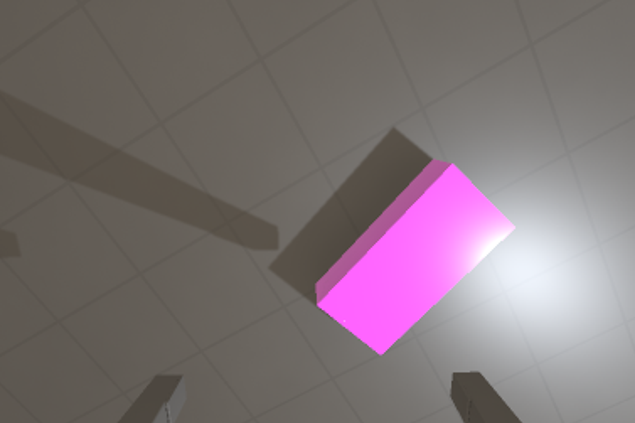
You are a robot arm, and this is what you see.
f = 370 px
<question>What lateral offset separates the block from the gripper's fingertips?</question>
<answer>Right by 42 mm</answer>
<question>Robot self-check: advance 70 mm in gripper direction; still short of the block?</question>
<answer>No</answer>
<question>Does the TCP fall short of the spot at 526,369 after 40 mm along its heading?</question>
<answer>Yes</answer>
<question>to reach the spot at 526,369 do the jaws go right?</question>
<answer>Yes</answer>
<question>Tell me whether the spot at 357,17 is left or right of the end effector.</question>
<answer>Right</answer>
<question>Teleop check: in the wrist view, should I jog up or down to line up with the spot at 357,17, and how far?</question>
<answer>Up by 132 mm</answer>
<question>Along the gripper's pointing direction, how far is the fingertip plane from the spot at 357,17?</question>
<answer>71 mm</answer>
